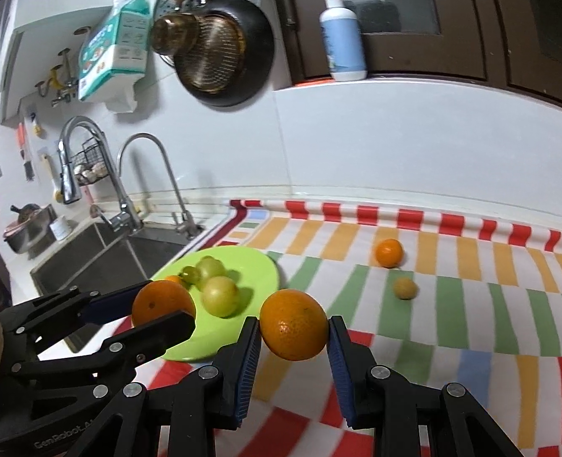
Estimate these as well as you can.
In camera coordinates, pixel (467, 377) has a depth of 0.17 m.
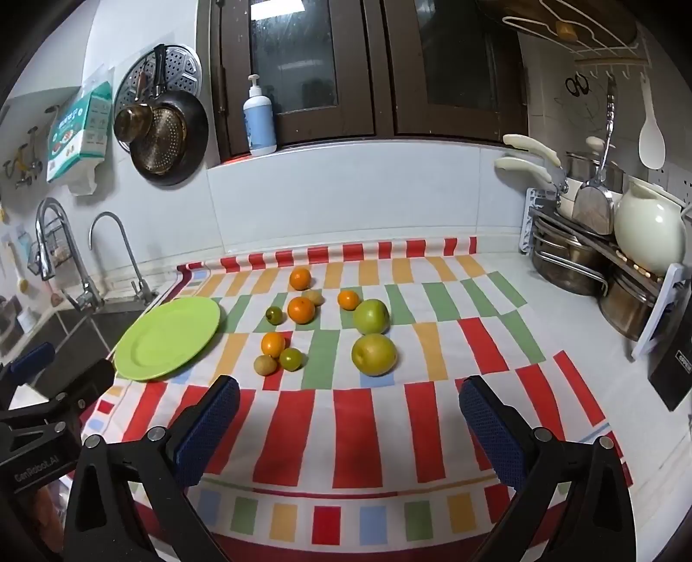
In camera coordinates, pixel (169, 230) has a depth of 0.54 m.
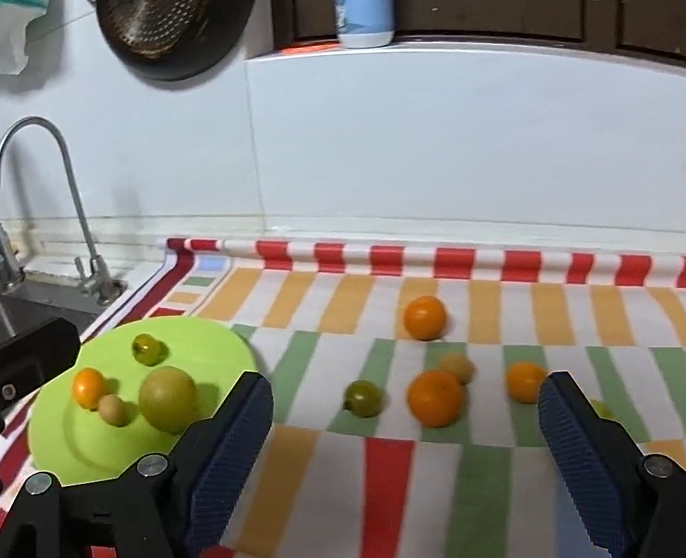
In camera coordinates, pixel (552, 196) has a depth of 0.42 m.
